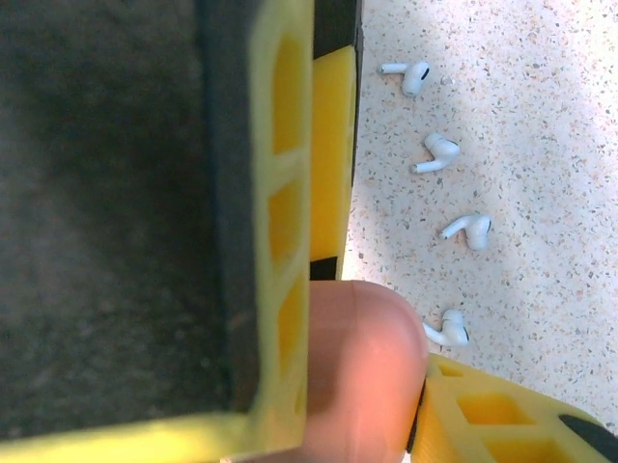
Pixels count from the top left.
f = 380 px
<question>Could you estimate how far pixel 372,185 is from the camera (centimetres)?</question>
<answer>approximately 24.8 cm</answer>
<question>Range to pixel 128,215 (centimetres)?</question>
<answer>approximately 3.5 cm</answer>
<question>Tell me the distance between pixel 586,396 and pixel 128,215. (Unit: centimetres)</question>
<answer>approximately 31.0 cm</answer>
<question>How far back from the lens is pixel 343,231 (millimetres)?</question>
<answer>approximately 89 mm</answer>
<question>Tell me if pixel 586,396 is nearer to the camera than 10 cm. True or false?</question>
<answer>false</answer>
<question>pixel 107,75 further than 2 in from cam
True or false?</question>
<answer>false</answer>
